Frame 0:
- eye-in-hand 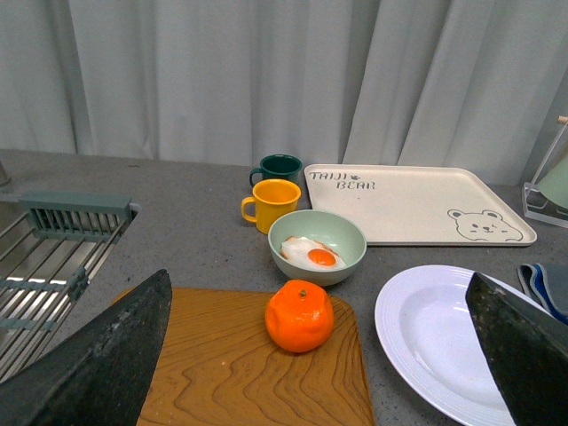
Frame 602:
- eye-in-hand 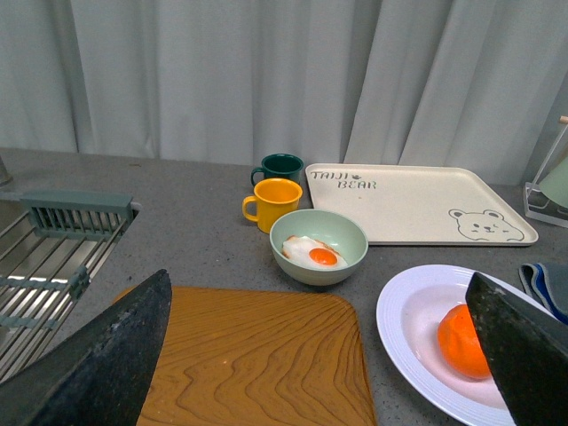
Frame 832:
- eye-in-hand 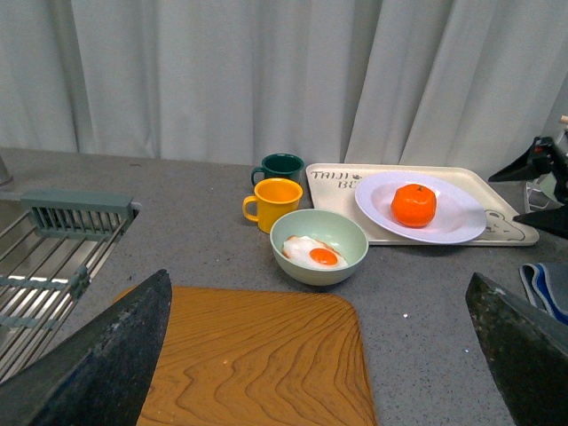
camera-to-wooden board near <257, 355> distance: 37.2cm
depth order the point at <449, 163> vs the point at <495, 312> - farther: the point at <449, 163>
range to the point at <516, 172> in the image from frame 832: 51.8cm
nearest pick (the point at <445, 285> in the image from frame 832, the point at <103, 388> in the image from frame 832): the point at <103, 388> in the image from frame 832
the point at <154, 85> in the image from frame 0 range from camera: 70.8cm
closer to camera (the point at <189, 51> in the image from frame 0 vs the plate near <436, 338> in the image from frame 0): the plate near <436, 338> in the image from frame 0
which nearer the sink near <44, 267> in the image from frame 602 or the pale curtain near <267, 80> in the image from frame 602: the sink
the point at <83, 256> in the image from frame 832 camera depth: 61.2cm
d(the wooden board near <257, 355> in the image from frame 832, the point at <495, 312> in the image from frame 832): 32.0cm
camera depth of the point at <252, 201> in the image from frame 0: 55.0cm
